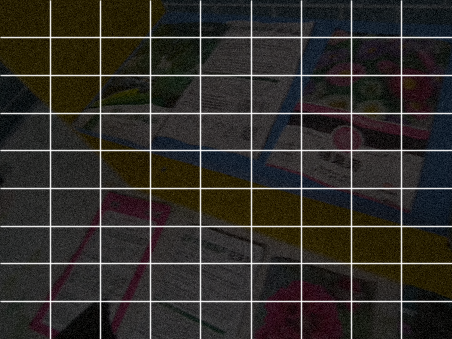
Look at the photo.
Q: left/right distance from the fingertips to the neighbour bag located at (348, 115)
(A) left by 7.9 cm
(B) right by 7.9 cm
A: B
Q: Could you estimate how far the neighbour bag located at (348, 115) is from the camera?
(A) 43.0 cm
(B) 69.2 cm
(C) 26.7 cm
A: C
